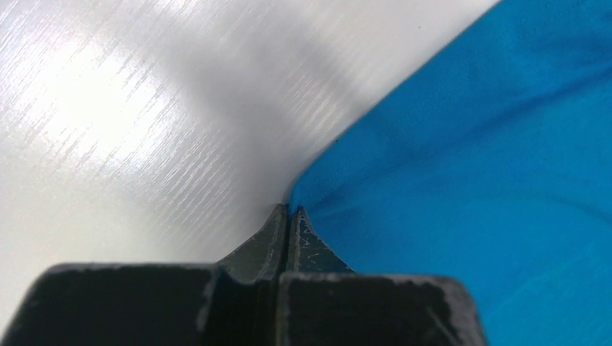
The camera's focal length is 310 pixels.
The z-distance from the camera to the point at <435, 244> is 7.2 inches.
The estimated depth of the fabric at <469, 181> from the camera is 6.6 inches.
The distance from the point at <176, 129> to the fabric at <469, 181> is 5.9 inches.
The camera's distance to the point at <93, 238> comes out to 5.3 inches.
The depth of the point at <488, 177> is 6.7 inches.
The estimated depth of the point at <353, 20> from the camera is 4.9 inches.
